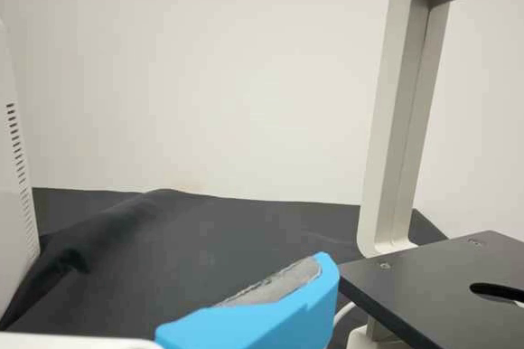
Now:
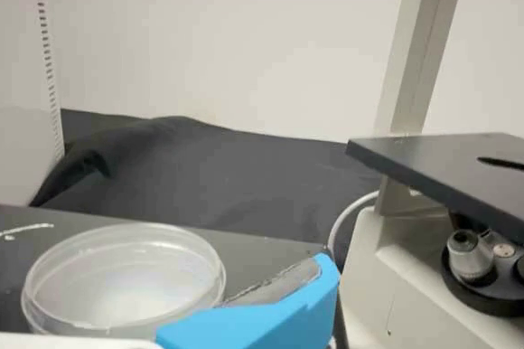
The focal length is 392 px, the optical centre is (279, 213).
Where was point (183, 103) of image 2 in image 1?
[167, 175]
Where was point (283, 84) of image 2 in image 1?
[265, 151]
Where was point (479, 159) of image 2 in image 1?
[472, 288]
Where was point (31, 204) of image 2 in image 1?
[0, 324]
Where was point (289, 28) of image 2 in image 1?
[267, 99]
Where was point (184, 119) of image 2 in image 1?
[168, 192]
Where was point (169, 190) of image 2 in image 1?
[151, 281]
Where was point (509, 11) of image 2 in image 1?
[479, 71]
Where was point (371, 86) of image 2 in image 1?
[352, 147]
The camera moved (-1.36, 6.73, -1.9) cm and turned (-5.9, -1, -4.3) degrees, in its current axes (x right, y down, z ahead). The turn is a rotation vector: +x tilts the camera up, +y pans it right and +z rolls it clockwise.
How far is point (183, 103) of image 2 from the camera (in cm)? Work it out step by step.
Same point in image 1: (167, 175)
Lens distortion: small
Without the rotation = (167, 175) rotated by (5.9, 1, 4.3) degrees = (177, 126)
Disparity in y = 126 − 103 = 23 px
Pixels from centre = 126 − 213 = -87 px
Depth = (focal length × move down − pixels from centre × move ahead) / disparity = (392 × 6.73 − (-87) × (-1.9)) / 23 = (2638.16 − 165.3) / 23 = 2472.86 / 23 = 107.5 cm
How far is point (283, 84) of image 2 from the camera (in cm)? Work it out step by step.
Same point in image 1: (265, 151)
Lens distortion: small
Without the rotation = (265, 151) rotated by (5.9, 1, 4.3) degrees = (278, 108)
Disparity in y = 108 − 84 = 24 px
Pixels from centre = 108 − 213 = -105 px
Depth = (focal length × move down − pixels from centre × move ahead) / disparity = (392 × 6.73 − (-105) × (-1.9)) / 24 = (2638.16 − 199.5) / 24 = 2438.66 / 24 = 101.6 cm
